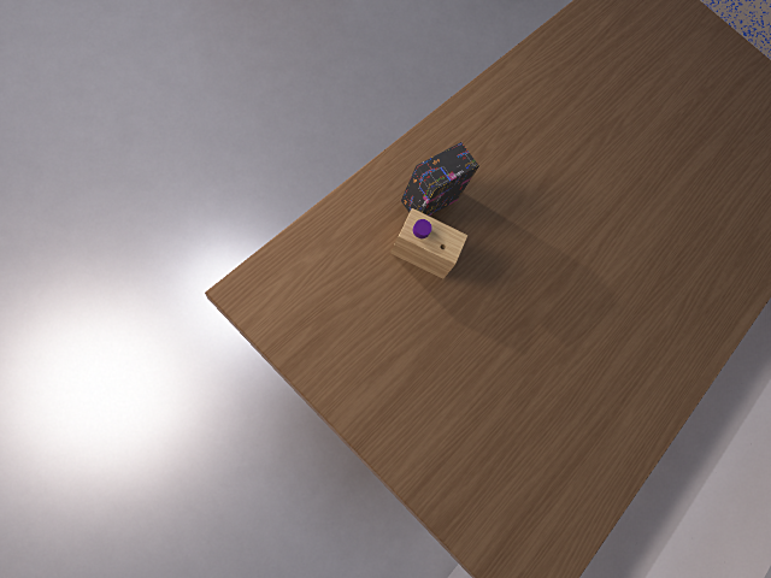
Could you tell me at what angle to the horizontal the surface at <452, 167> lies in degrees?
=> 0
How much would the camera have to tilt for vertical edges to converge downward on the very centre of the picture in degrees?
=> 21
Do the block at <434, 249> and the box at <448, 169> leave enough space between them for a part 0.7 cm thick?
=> Yes
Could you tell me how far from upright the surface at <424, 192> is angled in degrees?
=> 0
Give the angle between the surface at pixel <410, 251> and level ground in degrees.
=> 90
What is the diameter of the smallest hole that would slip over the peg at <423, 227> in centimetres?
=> 2.3
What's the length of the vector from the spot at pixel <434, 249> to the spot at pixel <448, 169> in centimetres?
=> 10.7
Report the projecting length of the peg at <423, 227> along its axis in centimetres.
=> 1.1
